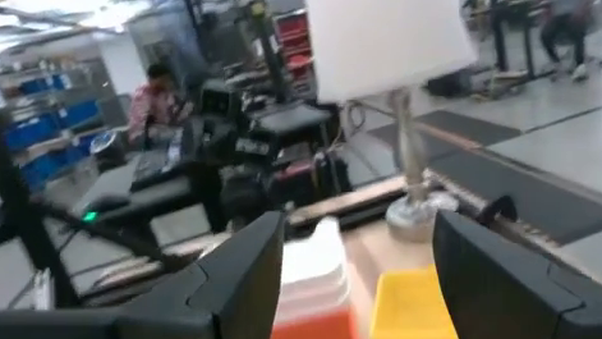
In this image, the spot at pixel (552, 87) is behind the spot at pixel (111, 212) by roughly 2.85 meters.
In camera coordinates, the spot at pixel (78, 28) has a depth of 3.97 meters.
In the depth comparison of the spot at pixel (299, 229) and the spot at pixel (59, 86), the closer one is the spot at pixel (299, 229).
